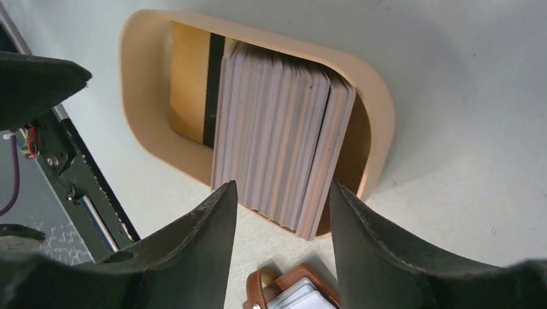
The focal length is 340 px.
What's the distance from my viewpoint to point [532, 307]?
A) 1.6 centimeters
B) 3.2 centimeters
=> B
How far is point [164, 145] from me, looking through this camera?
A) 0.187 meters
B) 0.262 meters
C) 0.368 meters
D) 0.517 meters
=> B
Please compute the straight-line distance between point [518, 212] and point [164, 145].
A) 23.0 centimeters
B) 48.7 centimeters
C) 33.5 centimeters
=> A
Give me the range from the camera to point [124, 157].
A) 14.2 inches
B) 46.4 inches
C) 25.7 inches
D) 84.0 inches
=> A
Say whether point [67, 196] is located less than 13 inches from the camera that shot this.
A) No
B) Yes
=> A
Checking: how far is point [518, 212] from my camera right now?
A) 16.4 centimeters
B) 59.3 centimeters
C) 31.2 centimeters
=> A
